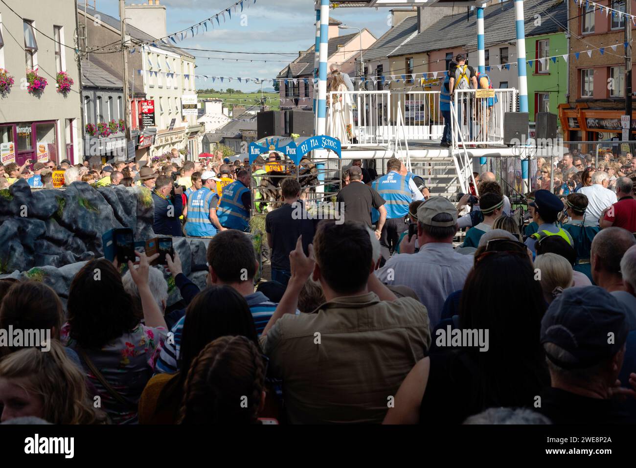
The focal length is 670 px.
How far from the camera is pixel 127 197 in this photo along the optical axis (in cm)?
699

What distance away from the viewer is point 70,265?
580cm

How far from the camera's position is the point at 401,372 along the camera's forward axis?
266 centimetres

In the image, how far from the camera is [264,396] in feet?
7.41

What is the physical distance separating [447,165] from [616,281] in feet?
34.9

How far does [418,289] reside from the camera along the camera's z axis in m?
4.11

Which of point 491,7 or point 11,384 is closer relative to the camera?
point 11,384

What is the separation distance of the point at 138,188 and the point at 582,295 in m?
5.83

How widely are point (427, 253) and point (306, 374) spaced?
1.91 m

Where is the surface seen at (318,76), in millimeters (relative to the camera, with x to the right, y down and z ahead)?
(5, -3054, 12977)

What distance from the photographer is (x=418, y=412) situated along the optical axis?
2.34 meters

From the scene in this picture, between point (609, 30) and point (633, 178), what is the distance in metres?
24.2

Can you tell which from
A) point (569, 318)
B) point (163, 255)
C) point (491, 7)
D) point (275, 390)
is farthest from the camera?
point (491, 7)

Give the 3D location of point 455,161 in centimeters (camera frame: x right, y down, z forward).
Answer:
(269, -143, 1313)

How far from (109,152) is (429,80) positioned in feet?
57.8

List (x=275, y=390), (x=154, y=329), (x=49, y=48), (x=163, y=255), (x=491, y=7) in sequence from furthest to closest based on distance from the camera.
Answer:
(x=491, y=7) > (x=49, y=48) > (x=163, y=255) > (x=154, y=329) > (x=275, y=390)

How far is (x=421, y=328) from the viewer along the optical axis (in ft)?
9.00

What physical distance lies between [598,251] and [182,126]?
51960 mm

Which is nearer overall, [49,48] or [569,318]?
[569,318]

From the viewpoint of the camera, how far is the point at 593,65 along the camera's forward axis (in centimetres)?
2989

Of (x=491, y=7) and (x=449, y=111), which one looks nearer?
(x=449, y=111)

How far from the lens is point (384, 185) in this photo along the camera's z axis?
31.0ft

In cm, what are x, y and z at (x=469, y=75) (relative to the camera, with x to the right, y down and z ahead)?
(311, -326, 1380)
